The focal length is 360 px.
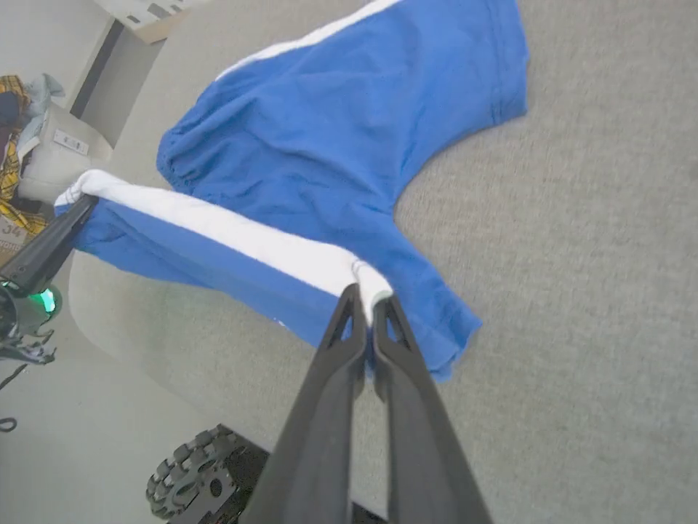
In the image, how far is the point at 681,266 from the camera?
15.2 centimetres

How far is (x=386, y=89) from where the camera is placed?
0.806 feet

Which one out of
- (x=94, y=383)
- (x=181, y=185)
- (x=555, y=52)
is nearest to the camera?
(x=555, y=52)

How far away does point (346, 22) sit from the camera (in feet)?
0.960

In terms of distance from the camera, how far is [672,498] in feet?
0.457

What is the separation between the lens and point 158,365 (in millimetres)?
343

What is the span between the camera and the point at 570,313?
0.172 metres

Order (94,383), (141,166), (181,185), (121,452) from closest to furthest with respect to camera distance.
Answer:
(181,185) → (141,166) → (121,452) → (94,383)

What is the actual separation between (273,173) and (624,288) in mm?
227

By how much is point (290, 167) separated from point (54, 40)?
2.033 metres

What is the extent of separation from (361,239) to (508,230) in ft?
0.278

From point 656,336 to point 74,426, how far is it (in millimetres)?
1395

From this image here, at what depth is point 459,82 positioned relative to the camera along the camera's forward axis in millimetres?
224

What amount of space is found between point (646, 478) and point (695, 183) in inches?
5.17

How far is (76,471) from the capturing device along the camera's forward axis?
3.214 ft

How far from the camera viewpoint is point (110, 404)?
98.3cm

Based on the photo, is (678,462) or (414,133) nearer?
(678,462)

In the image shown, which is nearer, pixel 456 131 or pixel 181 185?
pixel 456 131

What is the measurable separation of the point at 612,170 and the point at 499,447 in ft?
0.489

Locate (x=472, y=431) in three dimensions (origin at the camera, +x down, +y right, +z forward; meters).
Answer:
(0.088, 0.064, 0.185)

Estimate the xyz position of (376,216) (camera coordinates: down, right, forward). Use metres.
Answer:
(-0.028, 0.017, 0.225)

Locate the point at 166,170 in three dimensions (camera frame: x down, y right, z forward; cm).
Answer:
(-8.1, -16.2, 32.1)

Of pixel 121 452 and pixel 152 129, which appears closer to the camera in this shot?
pixel 152 129
